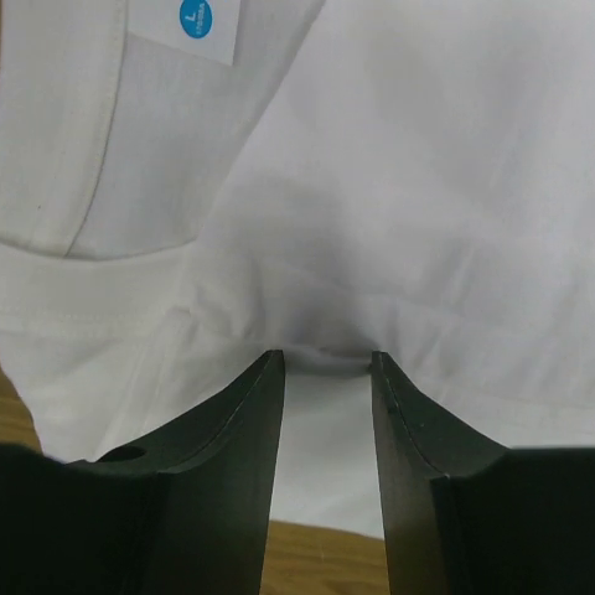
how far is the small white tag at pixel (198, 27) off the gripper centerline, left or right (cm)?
2.9 centimetres to the left
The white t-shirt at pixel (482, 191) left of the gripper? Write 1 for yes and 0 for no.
0
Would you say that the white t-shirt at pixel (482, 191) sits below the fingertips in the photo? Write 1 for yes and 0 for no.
0
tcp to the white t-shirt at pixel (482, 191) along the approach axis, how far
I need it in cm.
2.4 centimetres
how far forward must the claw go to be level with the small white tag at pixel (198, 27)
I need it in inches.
1.7 inches
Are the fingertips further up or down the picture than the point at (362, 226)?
down
